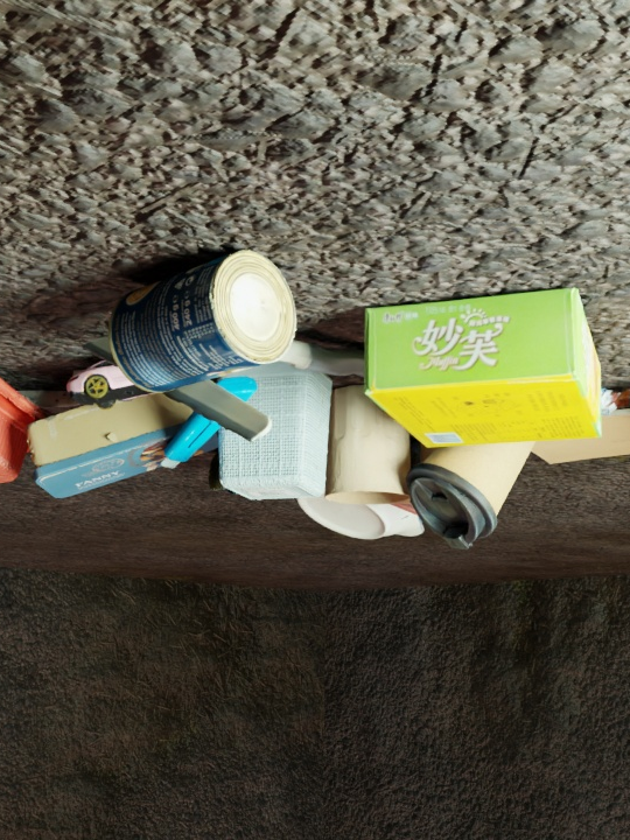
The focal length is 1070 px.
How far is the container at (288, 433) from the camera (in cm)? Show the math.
Opposite edges: (275, 362), (275, 500)
True size: about 12.3 cm
Size in the image = 500 - 362 = 138 px
Depth = focal length * true size / size in the image = 1070 * 12.3 / 138 = 95.4 cm
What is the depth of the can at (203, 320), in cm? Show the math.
Opposite edges: (110, 345), (292, 295)
True size: about 12.6 cm
Size in the image = sqrt((292 - 110)^2 + (345 - 295)^2) = 189 px
Depth = focal length * true size / size in the image = 1070 * 12.6 / 189 = 71.3 cm
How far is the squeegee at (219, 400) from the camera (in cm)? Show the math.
Opposite edges: (92, 354), (361, 357)
True size: about 21.3 cm
Size in the image = sqrt((361 - 92)^2 + (357 - 354)^2) = 269 px
Depth = focal length * true size / size in the image = 1070 * 21.3 / 269 = 84.7 cm
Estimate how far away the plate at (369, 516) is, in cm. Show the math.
Opposite edges: (308, 516), (421, 521)
True size: about 12.9 cm
Size in the image = sqrt((421 - 308)^2 + (521 - 516)^2) = 113 px
Depth = focal length * true size / size in the image = 1070 * 12.9 / 113 = 122.2 cm
